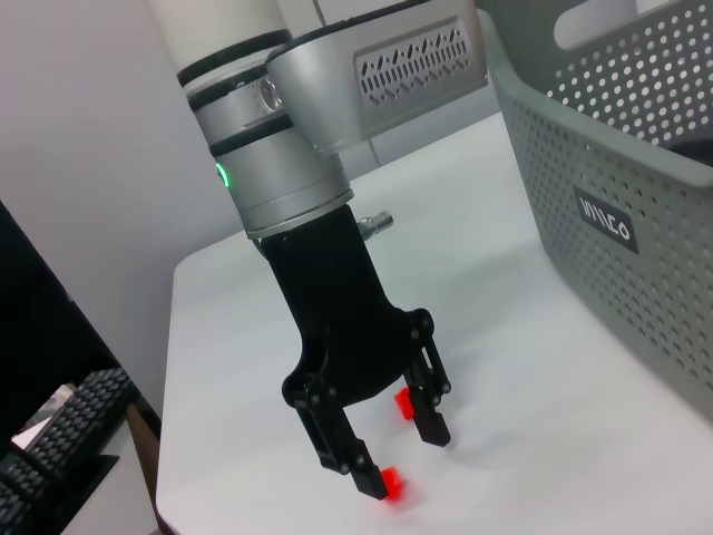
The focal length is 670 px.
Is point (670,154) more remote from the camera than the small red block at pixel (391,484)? no
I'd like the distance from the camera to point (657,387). about 385mm
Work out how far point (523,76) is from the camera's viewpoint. about 489mm
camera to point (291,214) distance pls about 306mm
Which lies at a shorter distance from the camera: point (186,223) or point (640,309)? point (640,309)
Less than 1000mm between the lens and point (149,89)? yes
